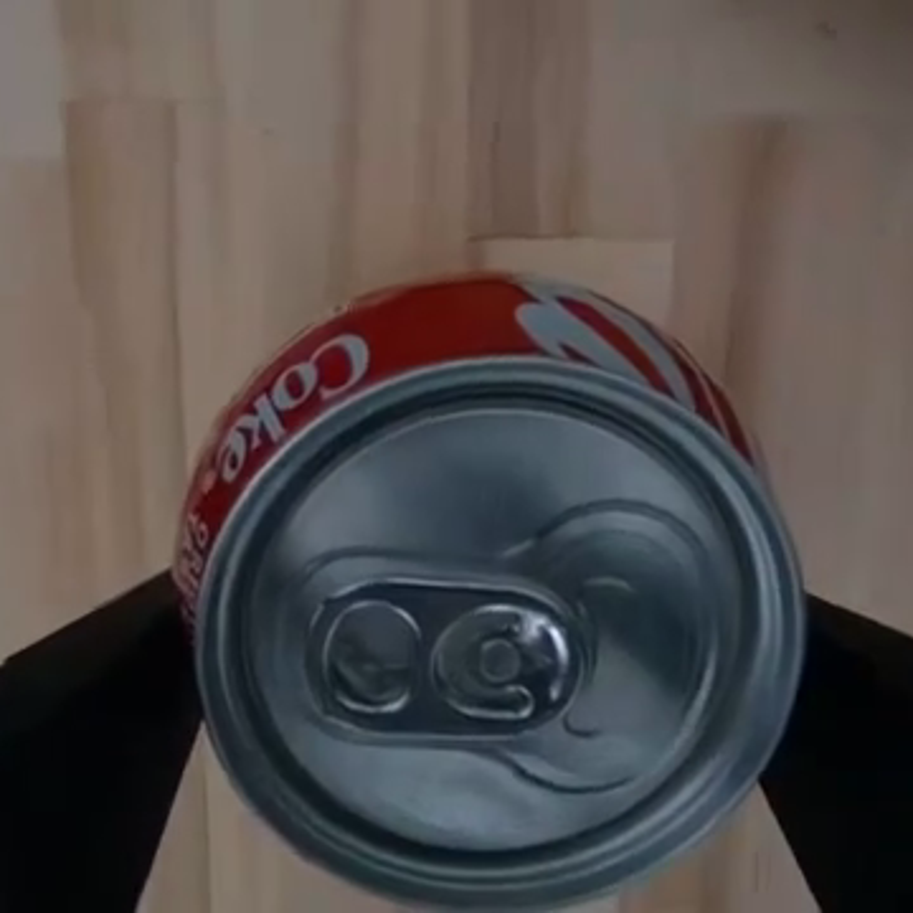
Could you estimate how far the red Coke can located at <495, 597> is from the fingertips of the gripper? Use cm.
3.3
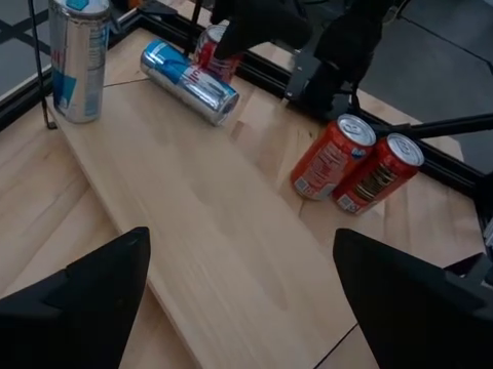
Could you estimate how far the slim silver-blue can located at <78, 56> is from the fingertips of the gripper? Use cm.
29.6
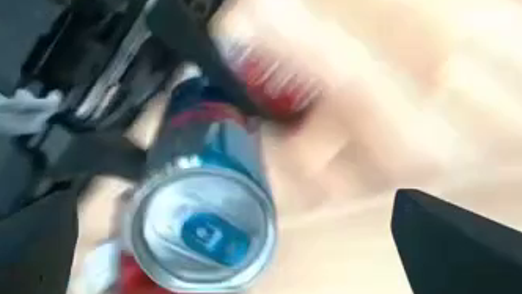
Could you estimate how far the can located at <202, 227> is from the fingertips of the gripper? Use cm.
6.9
